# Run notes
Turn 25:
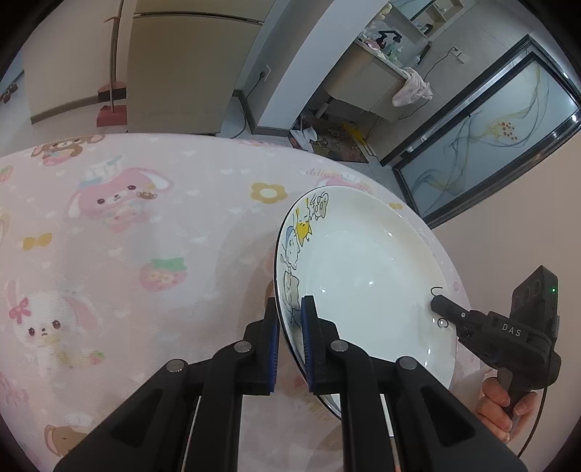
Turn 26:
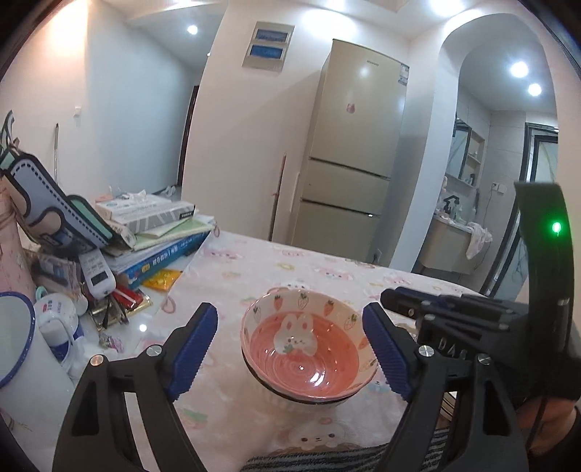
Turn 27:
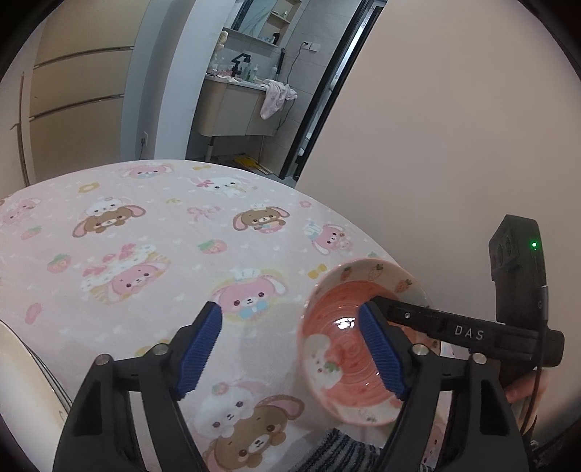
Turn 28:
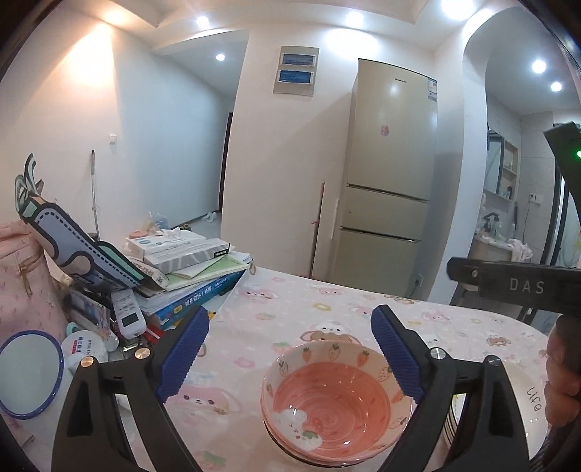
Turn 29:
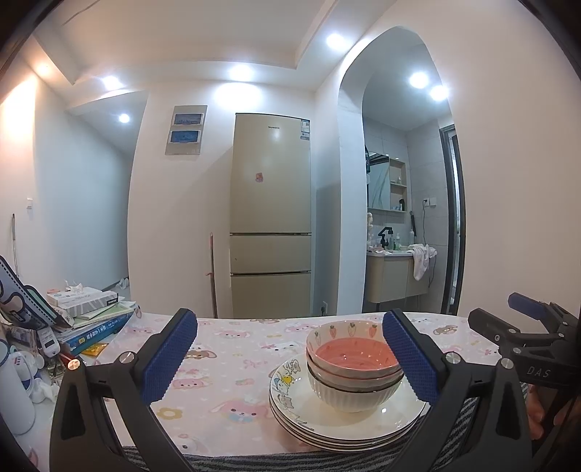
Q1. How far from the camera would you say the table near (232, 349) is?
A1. Roughly 41.7cm.

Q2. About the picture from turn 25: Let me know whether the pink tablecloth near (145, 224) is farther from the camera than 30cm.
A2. No.

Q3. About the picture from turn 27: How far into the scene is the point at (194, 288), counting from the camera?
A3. Roughly 19.2cm.

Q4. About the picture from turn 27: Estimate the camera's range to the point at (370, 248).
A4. Roughly 36.6cm.

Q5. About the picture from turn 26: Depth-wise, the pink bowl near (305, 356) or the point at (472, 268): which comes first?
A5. The pink bowl near (305, 356).

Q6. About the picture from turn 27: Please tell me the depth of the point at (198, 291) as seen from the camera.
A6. Roughly 19.2cm.

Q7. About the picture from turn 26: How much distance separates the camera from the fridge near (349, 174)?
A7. Roughly 122.4cm.

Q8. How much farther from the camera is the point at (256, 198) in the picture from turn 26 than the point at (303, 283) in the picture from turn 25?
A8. 158.5cm.

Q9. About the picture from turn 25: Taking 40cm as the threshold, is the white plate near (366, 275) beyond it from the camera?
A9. No.

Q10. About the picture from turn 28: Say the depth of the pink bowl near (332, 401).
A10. Roughly 17.8cm.

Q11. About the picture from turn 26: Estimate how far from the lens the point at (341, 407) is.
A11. Roughly 17.8cm.

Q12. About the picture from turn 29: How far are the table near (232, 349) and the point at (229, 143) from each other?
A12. Roughly 178.0cm.

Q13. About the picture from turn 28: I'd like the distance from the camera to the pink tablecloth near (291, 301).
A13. Roughly 43.3cm.

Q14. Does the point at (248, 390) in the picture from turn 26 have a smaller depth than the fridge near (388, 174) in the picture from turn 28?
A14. Yes.

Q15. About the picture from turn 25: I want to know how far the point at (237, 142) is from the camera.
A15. Roughly 20.8cm.

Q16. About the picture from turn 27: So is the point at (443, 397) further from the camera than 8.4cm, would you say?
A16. Yes.

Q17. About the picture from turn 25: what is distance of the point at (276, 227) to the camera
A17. Roughly 18.9cm.

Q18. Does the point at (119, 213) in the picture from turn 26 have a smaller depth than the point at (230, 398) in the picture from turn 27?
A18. No.

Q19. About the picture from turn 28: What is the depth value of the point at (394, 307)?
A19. Roughly 44.6cm.

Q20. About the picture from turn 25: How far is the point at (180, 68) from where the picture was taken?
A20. Roughly 62.0cm.

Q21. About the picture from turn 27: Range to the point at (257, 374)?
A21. Roughly 15.5cm.

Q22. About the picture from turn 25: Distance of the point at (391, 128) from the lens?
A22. Roughly 169.2cm.

